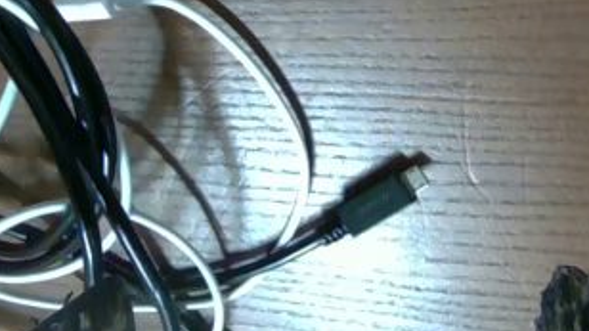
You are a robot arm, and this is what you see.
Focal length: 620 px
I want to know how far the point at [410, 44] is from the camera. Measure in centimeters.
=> 15.9 cm.
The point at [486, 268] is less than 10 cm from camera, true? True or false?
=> False.
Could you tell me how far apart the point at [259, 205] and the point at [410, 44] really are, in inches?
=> 2.6 in.
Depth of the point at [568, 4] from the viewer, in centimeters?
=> 14.6 cm.
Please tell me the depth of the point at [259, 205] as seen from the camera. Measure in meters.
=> 0.190 m.
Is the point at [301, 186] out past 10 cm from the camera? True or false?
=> True.
